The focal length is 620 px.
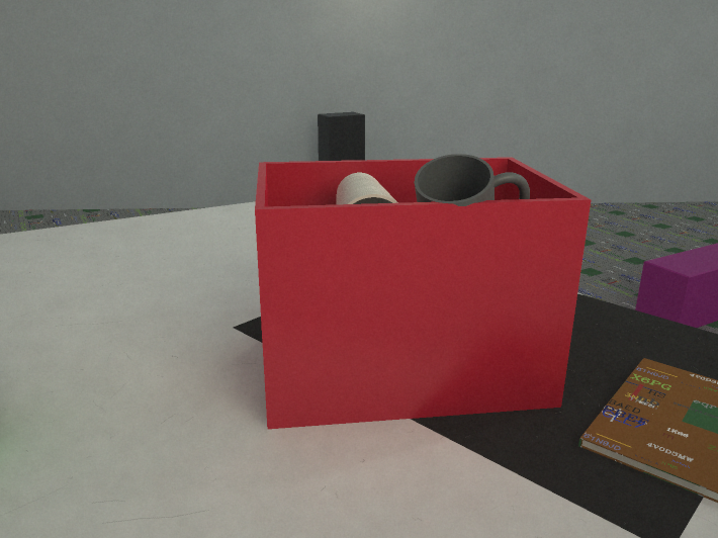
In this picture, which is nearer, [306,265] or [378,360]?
[306,265]

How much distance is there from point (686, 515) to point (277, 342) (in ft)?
1.212

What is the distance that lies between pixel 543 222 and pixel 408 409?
223 mm

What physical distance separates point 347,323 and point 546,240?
0.650 feet

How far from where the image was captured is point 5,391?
664 mm

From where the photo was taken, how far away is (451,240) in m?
0.557

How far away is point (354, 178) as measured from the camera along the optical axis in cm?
64.3

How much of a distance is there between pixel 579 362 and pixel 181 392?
1.485ft

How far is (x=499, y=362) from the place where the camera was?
610mm

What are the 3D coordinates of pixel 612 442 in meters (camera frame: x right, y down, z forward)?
(0.233, 0.159, 0.570)

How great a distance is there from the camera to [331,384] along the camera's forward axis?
0.594m

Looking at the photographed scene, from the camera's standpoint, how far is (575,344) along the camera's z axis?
76.8cm

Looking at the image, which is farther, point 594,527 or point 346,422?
point 346,422

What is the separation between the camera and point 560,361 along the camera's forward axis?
0.619 metres

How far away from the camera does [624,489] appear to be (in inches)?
20.66

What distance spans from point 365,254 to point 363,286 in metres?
0.031

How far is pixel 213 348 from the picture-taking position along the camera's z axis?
75.6 centimetres

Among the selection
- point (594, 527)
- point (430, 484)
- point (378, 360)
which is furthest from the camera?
point (378, 360)

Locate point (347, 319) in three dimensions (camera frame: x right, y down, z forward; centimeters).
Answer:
(-1.1, 4.6, 57.1)

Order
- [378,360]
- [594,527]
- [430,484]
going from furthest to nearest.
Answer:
1. [378,360]
2. [430,484]
3. [594,527]

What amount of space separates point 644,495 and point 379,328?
265 millimetres

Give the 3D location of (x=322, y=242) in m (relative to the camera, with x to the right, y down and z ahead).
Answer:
(-0.032, -0.023, 0.542)

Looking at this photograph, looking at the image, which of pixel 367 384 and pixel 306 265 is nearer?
pixel 306 265
